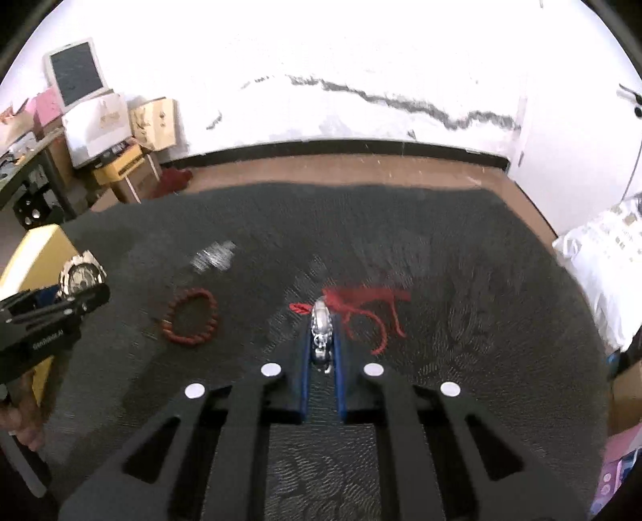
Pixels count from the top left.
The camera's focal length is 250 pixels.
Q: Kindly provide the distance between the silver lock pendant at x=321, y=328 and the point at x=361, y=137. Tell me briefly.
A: Close to 1.45 m.
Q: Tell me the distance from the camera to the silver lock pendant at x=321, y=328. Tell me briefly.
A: Depth: 0.10 m.
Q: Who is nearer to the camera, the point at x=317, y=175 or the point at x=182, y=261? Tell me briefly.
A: The point at x=182, y=261, it seems.
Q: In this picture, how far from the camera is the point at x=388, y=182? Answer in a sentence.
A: The point at x=388, y=182 sits about 1.16 m away.
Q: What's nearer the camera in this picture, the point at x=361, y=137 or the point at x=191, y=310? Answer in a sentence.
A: That's the point at x=191, y=310.
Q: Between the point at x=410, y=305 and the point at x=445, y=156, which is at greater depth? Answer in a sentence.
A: The more distant is the point at x=445, y=156.
